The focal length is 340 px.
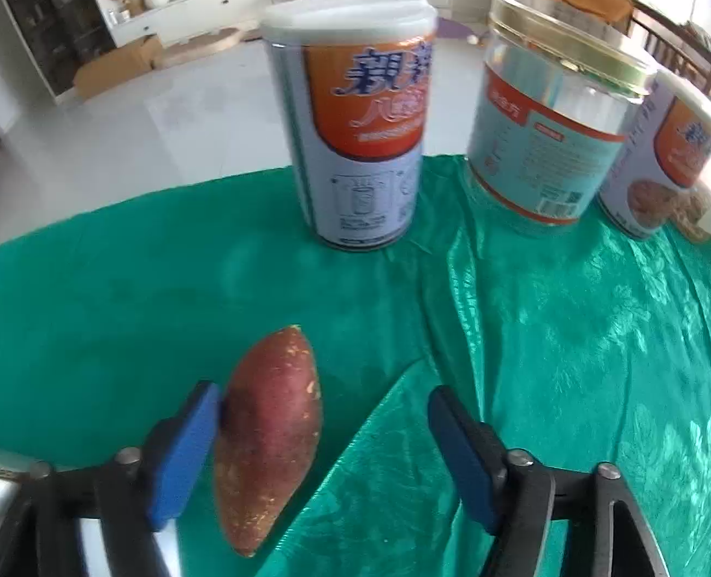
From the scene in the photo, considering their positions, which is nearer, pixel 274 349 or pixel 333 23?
pixel 333 23

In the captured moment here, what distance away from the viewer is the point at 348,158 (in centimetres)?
11.3

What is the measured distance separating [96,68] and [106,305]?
240.9 centimetres

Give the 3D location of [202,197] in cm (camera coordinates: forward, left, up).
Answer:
(19.7, 9.8, 6.0)

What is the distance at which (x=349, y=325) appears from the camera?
0.152 metres

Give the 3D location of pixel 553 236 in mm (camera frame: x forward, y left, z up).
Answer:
(176, -119, 31)

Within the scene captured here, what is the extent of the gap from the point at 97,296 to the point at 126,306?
0.028m

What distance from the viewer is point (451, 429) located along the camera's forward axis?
0.095 metres

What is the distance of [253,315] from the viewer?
155 mm

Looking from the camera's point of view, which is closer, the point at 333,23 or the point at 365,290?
the point at 333,23

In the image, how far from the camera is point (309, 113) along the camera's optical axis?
0.326ft

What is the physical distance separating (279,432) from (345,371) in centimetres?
4.8

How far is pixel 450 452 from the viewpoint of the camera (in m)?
0.093

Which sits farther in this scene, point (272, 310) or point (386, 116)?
point (272, 310)

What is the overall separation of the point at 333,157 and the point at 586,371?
0.510ft

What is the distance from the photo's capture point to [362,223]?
5.68 inches

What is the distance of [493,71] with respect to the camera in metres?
0.128

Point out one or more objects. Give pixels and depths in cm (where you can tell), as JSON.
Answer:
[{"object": "cloth", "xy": [573, 376], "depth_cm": 13.8}, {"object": "clear jar", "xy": [554, 114]}, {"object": "can", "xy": [360, 119], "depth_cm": 9.8}, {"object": "sweet potato", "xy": [270, 441], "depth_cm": 9.8}]
